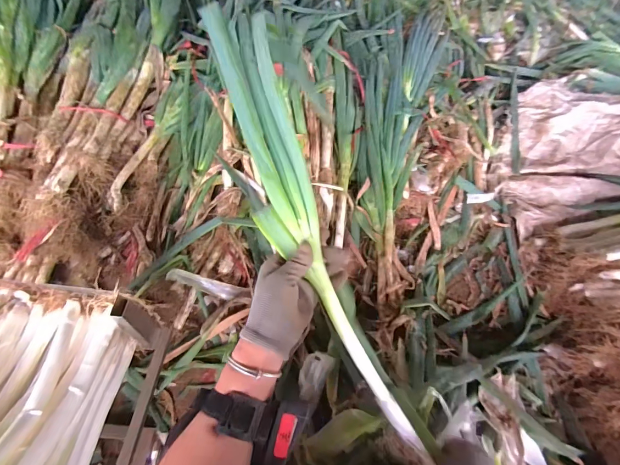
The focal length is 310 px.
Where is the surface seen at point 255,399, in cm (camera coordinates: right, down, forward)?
(-5.4, 16.5, 30.4)

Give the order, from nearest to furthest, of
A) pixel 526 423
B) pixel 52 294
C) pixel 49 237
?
1. pixel 52 294
2. pixel 526 423
3. pixel 49 237

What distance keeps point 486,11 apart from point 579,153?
29.24 inches

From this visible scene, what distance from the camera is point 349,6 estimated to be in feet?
3.988

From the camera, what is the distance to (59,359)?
459mm

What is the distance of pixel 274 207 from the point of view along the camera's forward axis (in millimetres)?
372

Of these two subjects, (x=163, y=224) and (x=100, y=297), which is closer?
(x=100, y=297)

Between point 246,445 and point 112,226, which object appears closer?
point 246,445

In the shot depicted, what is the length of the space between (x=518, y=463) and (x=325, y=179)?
712 millimetres

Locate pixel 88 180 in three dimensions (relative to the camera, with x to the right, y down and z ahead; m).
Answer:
(-0.510, -0.119, 0.728)

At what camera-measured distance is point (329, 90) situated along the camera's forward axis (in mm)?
919

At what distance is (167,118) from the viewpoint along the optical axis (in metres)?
0.854

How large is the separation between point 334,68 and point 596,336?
981 mm

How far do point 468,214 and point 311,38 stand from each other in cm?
71.0

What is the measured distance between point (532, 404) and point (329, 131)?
802 mm

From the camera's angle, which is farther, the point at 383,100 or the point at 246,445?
the point at 383,100

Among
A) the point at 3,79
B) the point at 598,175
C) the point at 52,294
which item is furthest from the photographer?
the point at 598,175

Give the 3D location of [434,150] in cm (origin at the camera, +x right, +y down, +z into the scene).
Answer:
(40.6, -26.6, 103.8)

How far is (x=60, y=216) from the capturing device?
0.695 m

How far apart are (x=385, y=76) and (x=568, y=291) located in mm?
837

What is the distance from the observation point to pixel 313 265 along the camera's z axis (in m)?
0.374

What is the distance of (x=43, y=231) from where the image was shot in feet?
2.342

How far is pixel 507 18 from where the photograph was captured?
131.2cm
